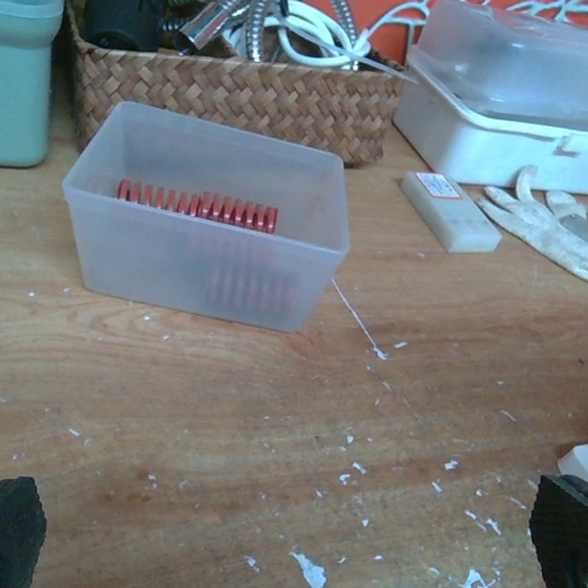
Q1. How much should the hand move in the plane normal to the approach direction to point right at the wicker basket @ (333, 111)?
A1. 0.036 metres to the right, then 0.047 metres up

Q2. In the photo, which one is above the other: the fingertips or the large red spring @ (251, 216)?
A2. The large red spring @ (251, 216)

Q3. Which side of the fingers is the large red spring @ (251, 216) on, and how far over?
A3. 0.024 metres to the left

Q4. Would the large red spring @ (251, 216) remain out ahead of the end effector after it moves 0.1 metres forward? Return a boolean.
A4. True

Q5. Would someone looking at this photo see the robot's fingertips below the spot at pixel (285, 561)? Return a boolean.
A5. False

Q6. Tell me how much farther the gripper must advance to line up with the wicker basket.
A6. 0.379 metres

